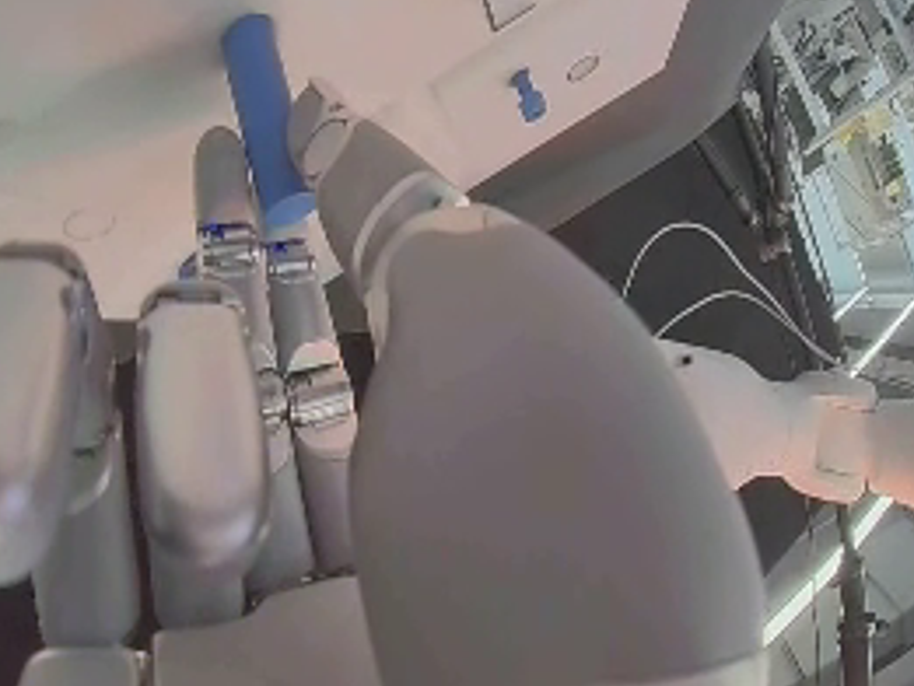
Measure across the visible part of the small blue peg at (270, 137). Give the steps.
Actual span ≈ 5.6 cm
Edge pixels: (242, 15), (290, 220)
Span in the image = √((290 − 242)² + (220 − 15)²) = 211 px
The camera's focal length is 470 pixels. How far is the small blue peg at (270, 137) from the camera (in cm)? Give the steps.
Depth = focal length × actual span ÷ span in the image = 470 × 5.6 ÷ 211 = 12.5 cm
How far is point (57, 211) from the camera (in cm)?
16.9
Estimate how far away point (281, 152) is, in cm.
12.2
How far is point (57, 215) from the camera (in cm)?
17.0
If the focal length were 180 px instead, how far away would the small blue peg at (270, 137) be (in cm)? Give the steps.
Depth = focal length × actual span ÷ span in the image = 180 × 5.6 ÷ 211 = 4.8 cm
